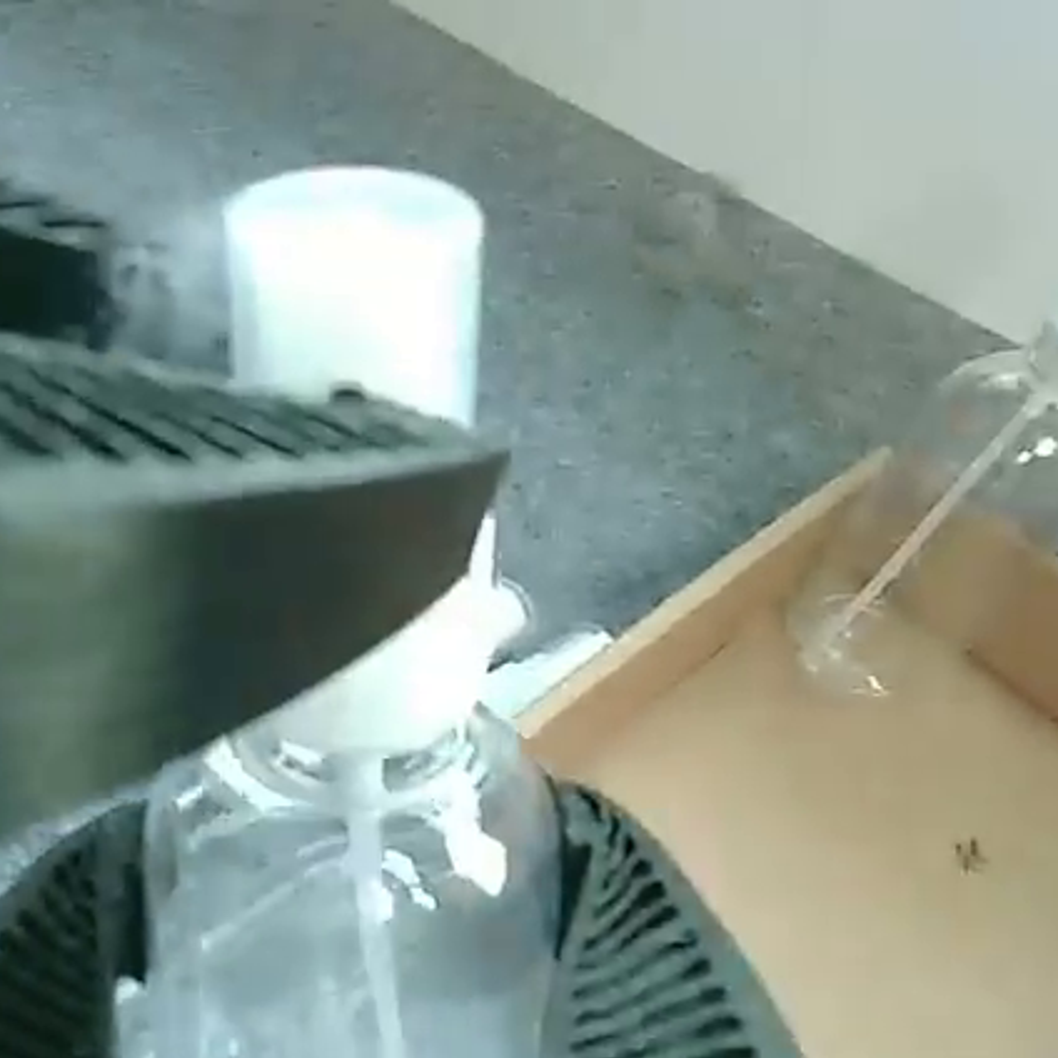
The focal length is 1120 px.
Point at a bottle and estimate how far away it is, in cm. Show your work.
Pixel: (1019, 442)
Endpoints: (929, 402), (1057, 517)
Size in the image = √((1057 - 929)² + (517 - 402)²) = 172 px
Real size ≈ 3.9 cm
Distance from the camera = focal length · real size / size in the image = 1120 · 3.9 / 172 = 25.4 cm
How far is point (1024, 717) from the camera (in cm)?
30.2
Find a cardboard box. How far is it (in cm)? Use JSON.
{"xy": [929, 859], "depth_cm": 28.0}
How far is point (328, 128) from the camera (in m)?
0.478
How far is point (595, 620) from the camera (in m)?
0.318
